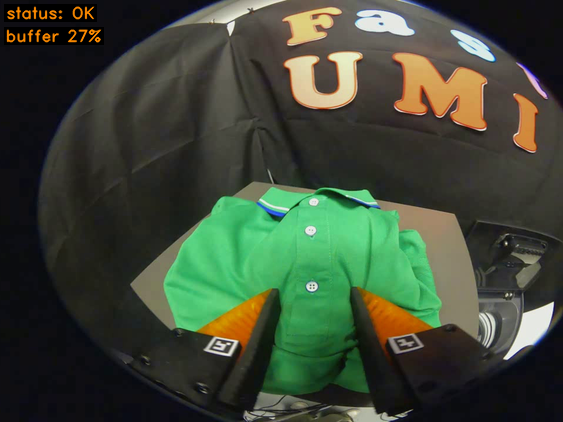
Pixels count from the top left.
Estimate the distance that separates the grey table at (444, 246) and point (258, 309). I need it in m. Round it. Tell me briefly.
About 0.23 meters, straight-line.

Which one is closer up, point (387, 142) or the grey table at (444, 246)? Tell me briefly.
The nearer one is the grey table at (444, 246).

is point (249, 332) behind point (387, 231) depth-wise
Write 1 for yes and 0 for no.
0

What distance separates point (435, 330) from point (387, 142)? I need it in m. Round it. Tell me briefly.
roughly 0.81 meters

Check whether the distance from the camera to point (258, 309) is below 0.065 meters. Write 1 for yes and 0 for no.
0

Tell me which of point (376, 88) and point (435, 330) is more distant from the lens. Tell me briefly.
Point (376, 88), by depth.

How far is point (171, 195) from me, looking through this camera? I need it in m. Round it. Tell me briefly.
About 0.75 meters from the camera.

